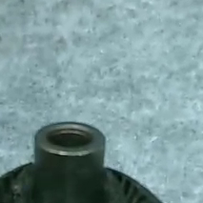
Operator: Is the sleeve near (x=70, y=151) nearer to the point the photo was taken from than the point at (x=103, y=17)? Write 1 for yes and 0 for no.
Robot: 1
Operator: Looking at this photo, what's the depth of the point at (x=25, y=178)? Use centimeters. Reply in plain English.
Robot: Maybe 11.6cm.
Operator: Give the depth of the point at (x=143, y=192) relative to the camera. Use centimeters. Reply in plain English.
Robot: Maybe 11.5cm.
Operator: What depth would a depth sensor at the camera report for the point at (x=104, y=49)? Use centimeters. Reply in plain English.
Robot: Its depth is about 16.0cm.
